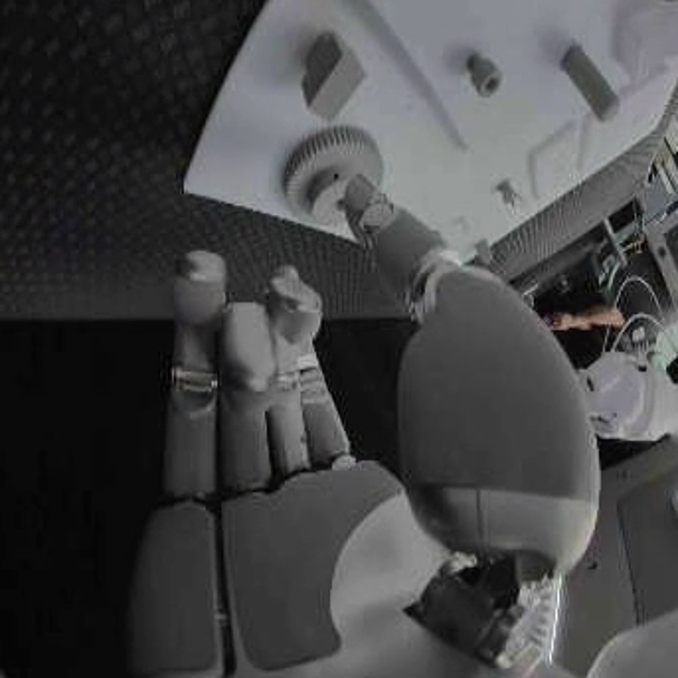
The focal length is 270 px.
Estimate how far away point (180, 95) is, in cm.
8.5
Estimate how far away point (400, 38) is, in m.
0.083
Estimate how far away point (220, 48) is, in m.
0.077
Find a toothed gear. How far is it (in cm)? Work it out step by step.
Location: (319, 172)
Edge pixels: (294, 211), (369, 135)
Size in the image = √((369 - 294)² + (211 - 135)²) = 107 px
Physical size ≈ 5.5 cm
Distance = focal length · physical size / size in the image = 270 · 5.5 / 107 = 13.9 cm
